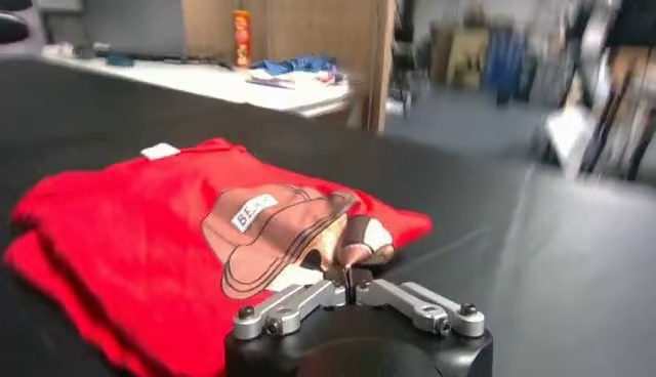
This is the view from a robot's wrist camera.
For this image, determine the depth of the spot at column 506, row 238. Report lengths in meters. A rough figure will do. Around 0.25 metres.
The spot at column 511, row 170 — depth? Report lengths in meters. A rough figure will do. 0.33 metres, roughly.
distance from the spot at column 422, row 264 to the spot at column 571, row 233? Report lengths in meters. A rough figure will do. roughly 0.11 metres
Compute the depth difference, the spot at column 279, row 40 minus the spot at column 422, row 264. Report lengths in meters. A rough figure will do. Depth difference is 1.21 metres.
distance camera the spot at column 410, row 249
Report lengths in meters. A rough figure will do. 0.26 metres, roughly.
